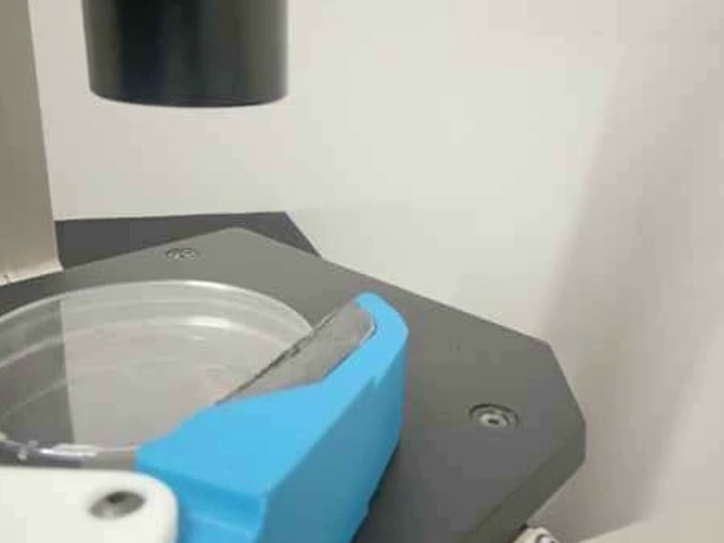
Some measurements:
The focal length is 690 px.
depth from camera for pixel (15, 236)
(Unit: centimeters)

28.4

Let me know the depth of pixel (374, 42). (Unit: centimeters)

54.7

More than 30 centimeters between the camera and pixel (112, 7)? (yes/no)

No.

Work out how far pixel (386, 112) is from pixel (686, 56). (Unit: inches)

8.9

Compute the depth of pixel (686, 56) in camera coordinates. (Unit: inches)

16.8

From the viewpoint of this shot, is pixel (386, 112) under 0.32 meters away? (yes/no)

No.

